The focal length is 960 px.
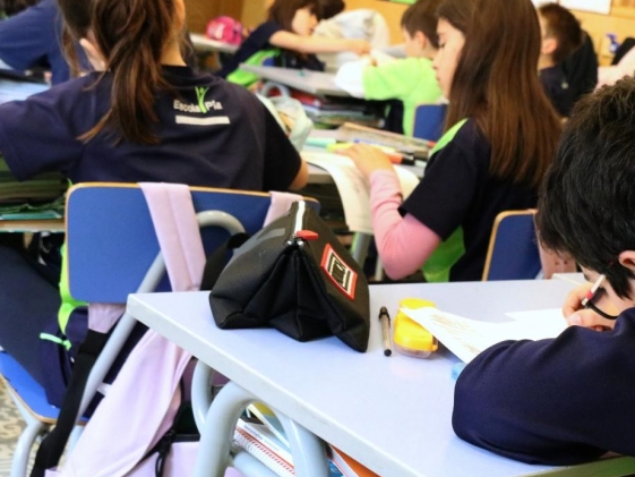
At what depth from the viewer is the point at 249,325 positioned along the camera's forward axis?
1.19 m

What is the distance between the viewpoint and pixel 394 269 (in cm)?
207

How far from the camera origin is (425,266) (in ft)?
7.23

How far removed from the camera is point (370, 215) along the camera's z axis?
234 cm

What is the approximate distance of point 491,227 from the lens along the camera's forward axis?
2090mm

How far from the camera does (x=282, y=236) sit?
3.99ft

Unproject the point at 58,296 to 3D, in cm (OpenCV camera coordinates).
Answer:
(-49, 11, 184)

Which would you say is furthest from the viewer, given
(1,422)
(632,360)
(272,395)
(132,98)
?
(1,422)

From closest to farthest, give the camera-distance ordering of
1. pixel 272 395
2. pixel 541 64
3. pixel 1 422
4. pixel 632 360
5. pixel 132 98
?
1. pixel 632 360
2. pixel 272 395
3. pixel 132 98
4. pixel 1 422
5. pixel 541 64

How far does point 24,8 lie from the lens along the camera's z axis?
11.3 feet

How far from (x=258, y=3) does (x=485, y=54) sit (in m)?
5.68

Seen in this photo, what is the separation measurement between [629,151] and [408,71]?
9.29 ft

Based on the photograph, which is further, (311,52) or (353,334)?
(311,52)

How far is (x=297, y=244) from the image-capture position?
1.18 meters

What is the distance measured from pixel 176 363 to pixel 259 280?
1.35 feet

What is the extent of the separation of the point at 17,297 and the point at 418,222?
0.80 metres

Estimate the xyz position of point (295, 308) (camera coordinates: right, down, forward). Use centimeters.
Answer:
(-3, 9, 117)

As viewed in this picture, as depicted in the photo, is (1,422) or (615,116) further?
(1,422)

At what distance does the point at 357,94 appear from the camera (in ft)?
12.7

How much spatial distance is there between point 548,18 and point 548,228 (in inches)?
138

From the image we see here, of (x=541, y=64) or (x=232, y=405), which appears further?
(x=541, y=64)

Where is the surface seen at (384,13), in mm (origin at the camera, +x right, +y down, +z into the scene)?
(481, -1623, 6893)

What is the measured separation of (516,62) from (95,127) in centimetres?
92
